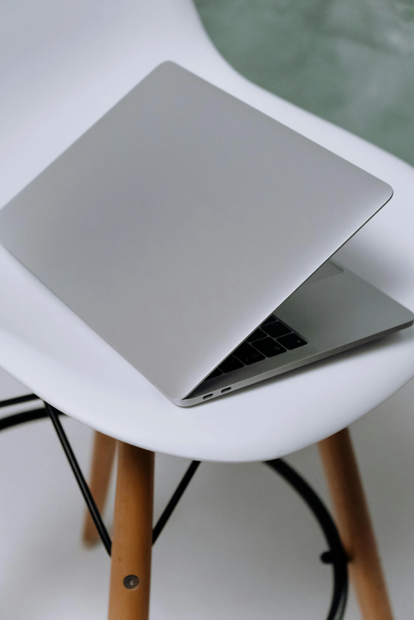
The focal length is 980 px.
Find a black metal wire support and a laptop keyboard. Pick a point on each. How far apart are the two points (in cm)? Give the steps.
Black metal wire support: at (79, 478), depth ≈ 94.5 cm
Laptop keyboard: at (261, 345), depth ≈ 75.1 cm
Difference in the image plane ≈ 21.4 cm
Depth difference = 94.5 - 75.1 = 19.4 cm
Distance = √(difference in the image plane² + depth difference²) = √(21.4² + 19.4²) = 28.9 cm
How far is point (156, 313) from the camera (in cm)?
73.3
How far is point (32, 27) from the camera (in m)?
1.001
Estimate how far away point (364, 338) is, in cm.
75.2
